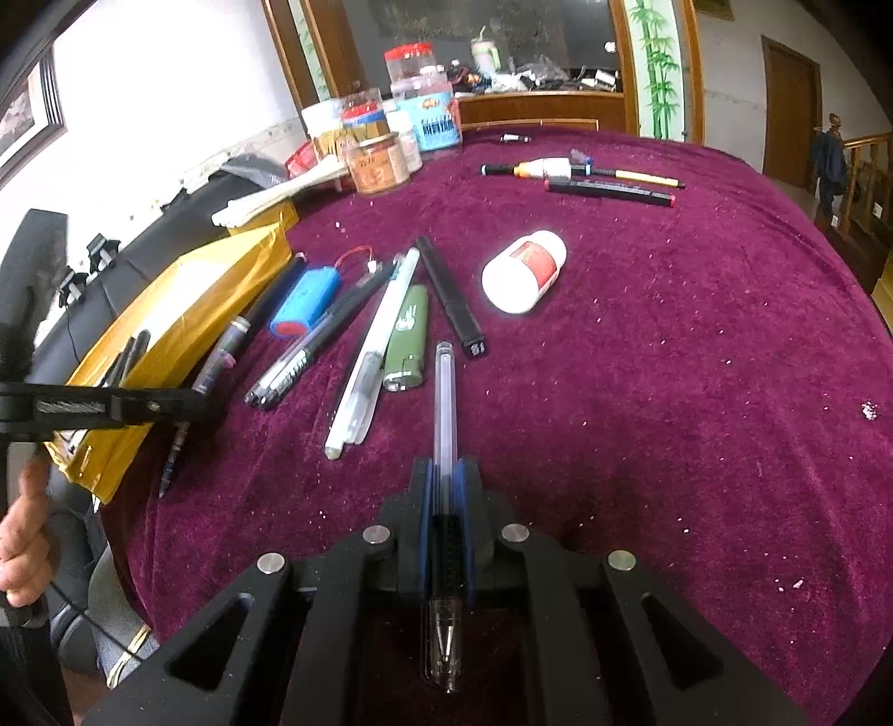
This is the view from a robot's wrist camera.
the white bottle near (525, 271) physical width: 3.4 cm
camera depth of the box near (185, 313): 20.9 cm
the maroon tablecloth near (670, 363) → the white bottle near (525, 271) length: 9.2 cm
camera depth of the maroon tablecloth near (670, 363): 14.9 cm
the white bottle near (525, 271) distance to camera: 17.6 cm
